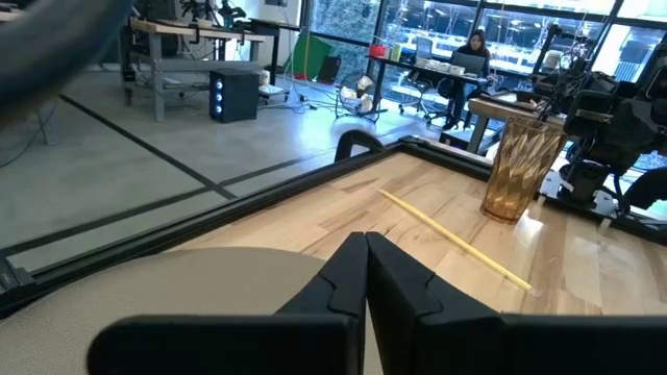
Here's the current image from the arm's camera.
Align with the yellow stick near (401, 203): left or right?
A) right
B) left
A)
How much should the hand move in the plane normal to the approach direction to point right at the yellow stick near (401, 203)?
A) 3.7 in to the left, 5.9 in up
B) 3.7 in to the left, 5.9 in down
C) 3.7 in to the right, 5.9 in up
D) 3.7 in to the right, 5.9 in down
D)
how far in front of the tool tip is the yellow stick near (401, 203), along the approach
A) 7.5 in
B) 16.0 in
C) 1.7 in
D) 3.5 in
B)
